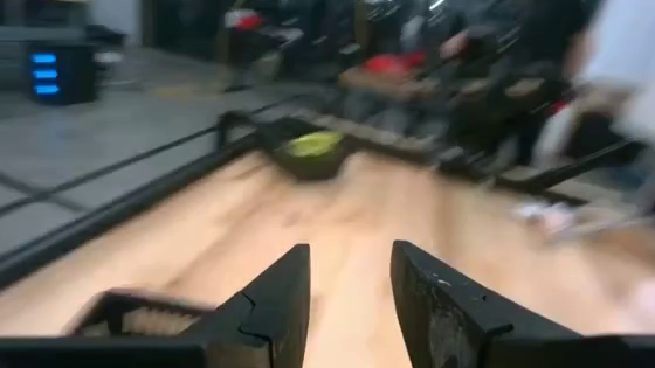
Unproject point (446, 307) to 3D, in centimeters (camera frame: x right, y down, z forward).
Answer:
(2.2, 2.3, 7.1)

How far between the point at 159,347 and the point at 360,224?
46.3 centimetres

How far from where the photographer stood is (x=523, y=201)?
70.9 centimetres

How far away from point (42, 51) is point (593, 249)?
3.558 meters

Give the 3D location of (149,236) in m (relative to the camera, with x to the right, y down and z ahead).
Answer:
(-0.178, 0.053, 0.373)

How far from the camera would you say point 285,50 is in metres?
4.061

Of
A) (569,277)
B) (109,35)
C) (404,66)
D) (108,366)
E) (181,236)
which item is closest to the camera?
(108,366)

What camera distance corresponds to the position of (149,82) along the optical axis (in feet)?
12.046

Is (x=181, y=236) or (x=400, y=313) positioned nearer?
(x=400, y=313)

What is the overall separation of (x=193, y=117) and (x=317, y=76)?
143.0 centimetres

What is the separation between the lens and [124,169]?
214.7 cm

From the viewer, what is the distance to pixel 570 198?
704 mm

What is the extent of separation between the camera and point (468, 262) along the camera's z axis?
1.515 feet

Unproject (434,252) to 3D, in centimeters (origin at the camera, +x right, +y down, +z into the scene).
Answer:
(13.1, 8.5, 46.5)

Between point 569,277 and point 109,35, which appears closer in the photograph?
point 569,277

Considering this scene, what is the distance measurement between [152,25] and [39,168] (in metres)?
3.028

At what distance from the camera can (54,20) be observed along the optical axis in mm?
3148

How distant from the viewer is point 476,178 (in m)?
0.739

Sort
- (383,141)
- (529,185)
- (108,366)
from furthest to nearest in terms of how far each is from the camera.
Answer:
1. (383,141)
2. (529,185)
3. (108,366)

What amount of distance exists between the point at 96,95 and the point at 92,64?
272 millimetres

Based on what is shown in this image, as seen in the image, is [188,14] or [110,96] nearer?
[110,96]

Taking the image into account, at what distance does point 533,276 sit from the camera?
1.530ft

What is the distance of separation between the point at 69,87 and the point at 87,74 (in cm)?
16.7
